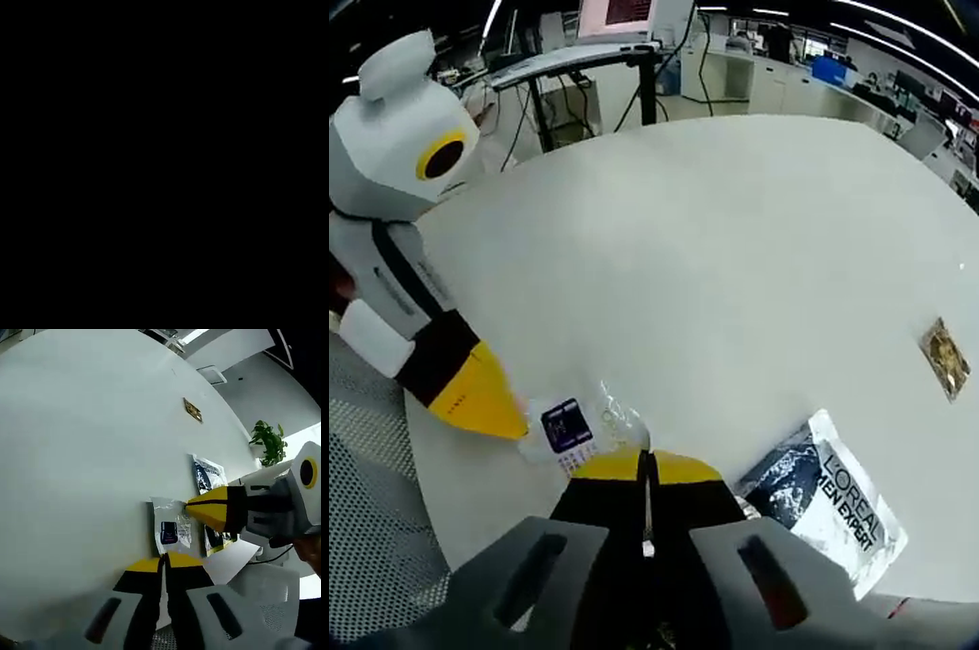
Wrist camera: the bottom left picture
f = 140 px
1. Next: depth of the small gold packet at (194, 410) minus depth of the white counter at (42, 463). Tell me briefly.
My estimate is 22.6 centimetres.
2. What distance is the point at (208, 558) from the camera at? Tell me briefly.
Estimated at 18.2 centimetres.
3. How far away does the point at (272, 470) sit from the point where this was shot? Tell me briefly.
The camera is 20.6 centimetres from the point at (272, 470).
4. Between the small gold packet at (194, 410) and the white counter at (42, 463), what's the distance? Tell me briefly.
Looks like 34.1 centimetres.
